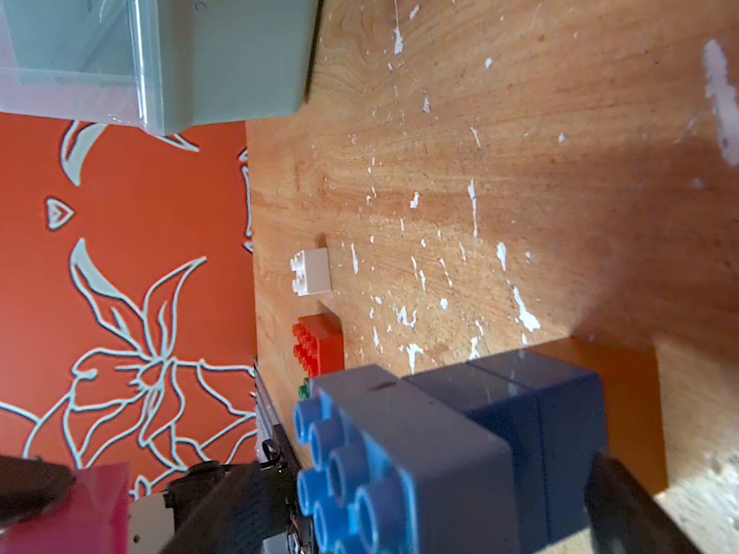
How far are the pincers' tips from the stem at pixel [529, 449] (centimetres)? 2.4
